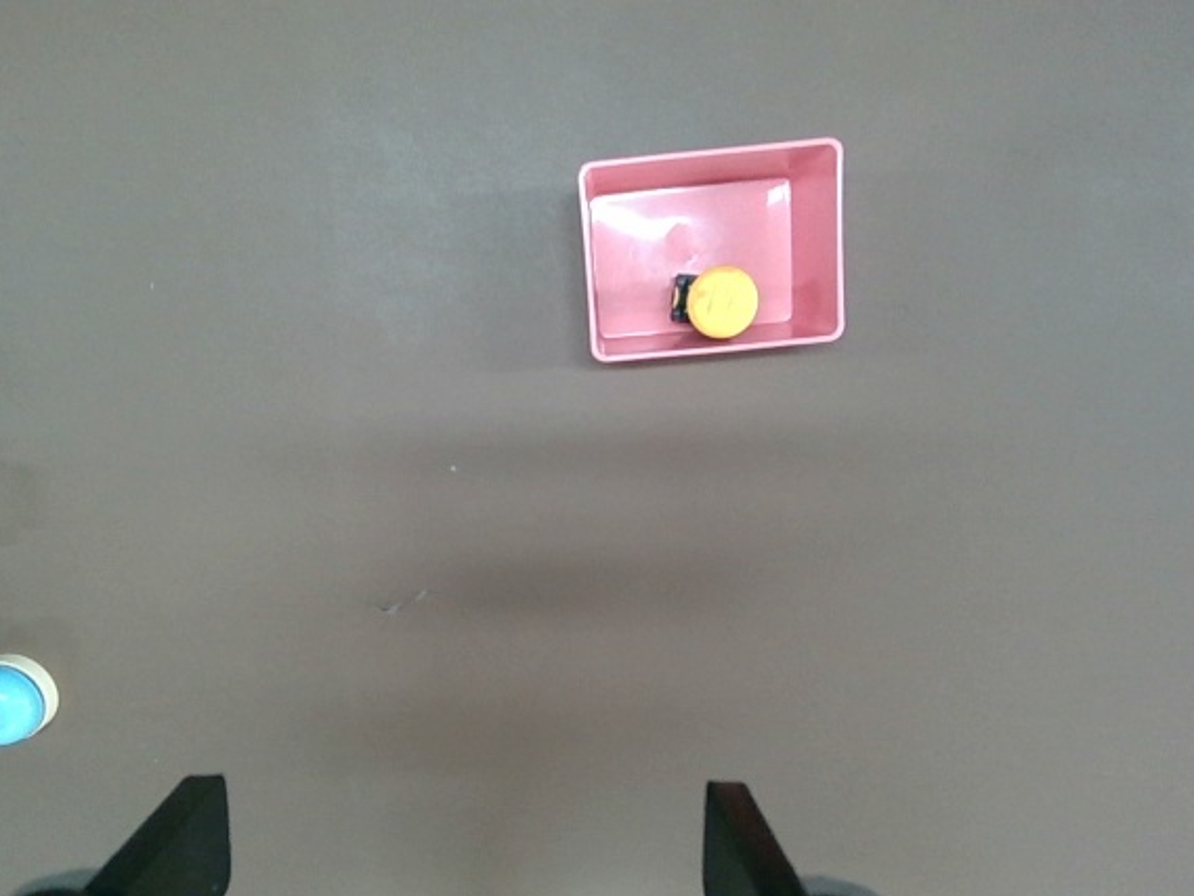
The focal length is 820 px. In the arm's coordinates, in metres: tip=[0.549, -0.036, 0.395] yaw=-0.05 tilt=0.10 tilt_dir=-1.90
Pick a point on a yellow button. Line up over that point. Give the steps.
Yellow button: at (725, 299)
Spot straight below the gripper: (522, 469)
Gap right in the image ≈ 0.115 m
Gap up in the image ≈ 0.109 m
Image right, in the arm's axes = (cos(yaw), sin(yaw)) = (cos(-0.05), sin(-0.05)) = (0.999, -0.050)
Image up, in the arm's axes = (-sin(yaw), cos(yaw)) = (0.050, 0.999)
Move = gap right × image right + gap up × image up = 0.115 × (0.999, -0.050) + 0.109 × (0.050, 0.999) = (0.120, 0.103) m
New position = tip + move = (0.549, -0.036) + (0.120, 0.103) = (0.669, 0.067) m
Length of the move = √(0.120² + 0.103²) = 0.158 m
Already lined up (within 0.02 m)? 0.158 ≥ 0.02, so no
